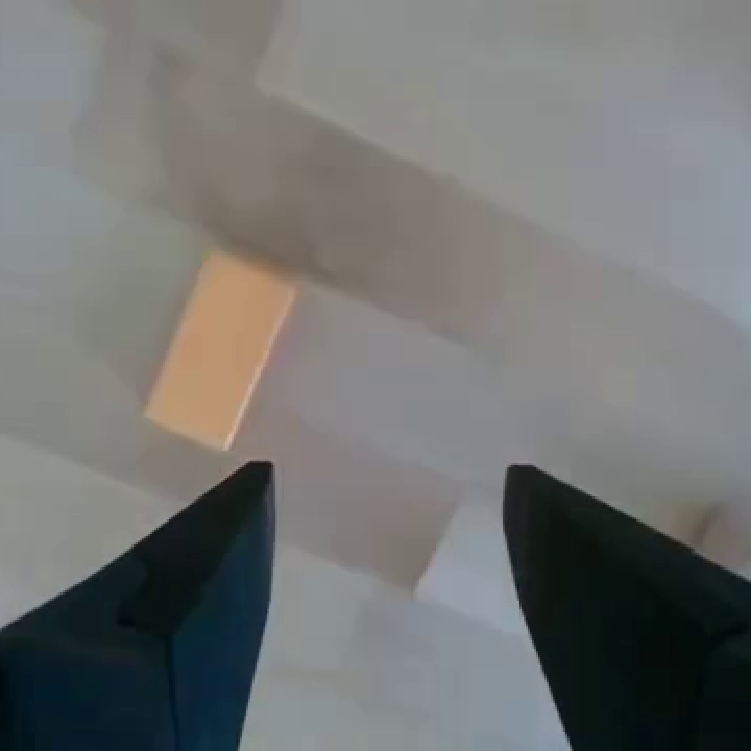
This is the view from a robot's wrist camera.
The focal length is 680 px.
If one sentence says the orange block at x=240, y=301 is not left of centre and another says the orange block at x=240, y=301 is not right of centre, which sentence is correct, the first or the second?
The second
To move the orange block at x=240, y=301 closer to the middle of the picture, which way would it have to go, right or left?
Right
